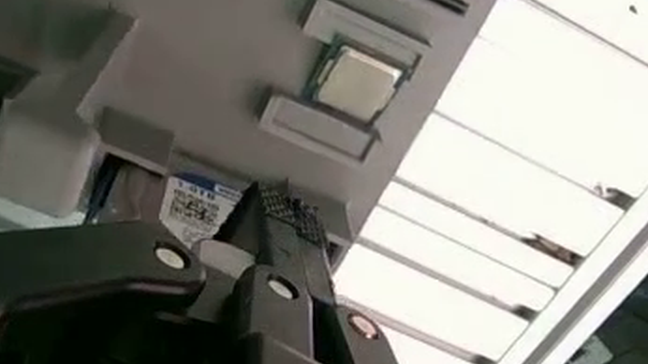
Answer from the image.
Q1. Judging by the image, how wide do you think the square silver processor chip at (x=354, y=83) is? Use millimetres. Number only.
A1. 34

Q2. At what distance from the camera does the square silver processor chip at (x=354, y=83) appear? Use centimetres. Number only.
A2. 34

